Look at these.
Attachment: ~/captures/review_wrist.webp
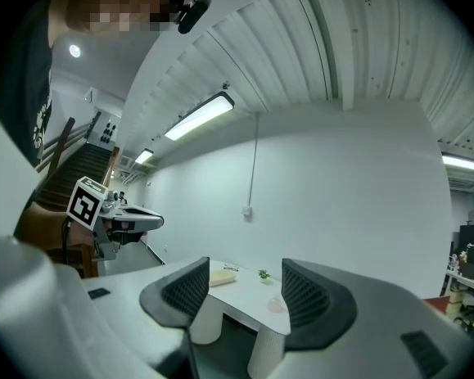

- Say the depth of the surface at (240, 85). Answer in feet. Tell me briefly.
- About 3.9 feet from the camera.
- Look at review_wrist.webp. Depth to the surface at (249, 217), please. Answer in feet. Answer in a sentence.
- I'd say 4.1 feet.
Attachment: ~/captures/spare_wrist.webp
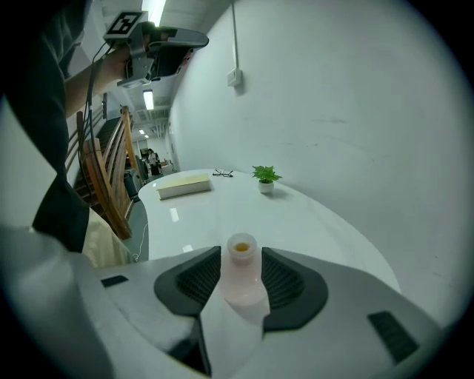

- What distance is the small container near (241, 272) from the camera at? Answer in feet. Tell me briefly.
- Looks like 0.5 feet.
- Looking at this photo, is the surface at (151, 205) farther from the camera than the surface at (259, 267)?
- Yep.
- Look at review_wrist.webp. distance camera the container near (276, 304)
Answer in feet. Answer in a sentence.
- I'd estimate 1.8 feet.
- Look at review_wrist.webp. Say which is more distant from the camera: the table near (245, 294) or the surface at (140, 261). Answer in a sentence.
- The surface at (140, 261) is further away.
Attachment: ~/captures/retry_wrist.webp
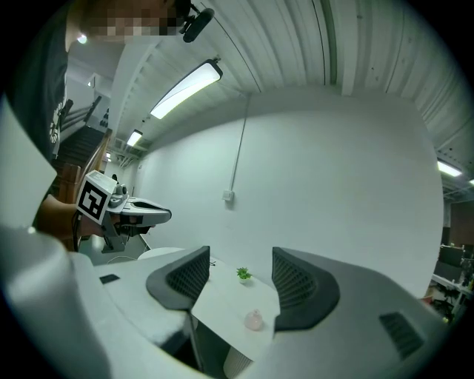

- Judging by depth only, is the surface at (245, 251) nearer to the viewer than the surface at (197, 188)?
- Yep.
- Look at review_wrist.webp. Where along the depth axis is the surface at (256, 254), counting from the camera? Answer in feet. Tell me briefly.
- Roughly 3.6 feet.
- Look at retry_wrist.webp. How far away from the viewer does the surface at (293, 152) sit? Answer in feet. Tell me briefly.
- 2.6 feet, roughly.
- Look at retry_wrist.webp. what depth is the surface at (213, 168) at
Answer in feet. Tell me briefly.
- Depth: 3.9 feet.
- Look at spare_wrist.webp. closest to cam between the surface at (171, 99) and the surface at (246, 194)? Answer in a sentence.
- The surface at (246, 194) is closer.
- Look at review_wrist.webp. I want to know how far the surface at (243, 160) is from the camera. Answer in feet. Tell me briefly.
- Roughly 4.9 feet from the viewpoint.
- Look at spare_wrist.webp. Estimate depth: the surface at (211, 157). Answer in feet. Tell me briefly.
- 3.5 feet or so.
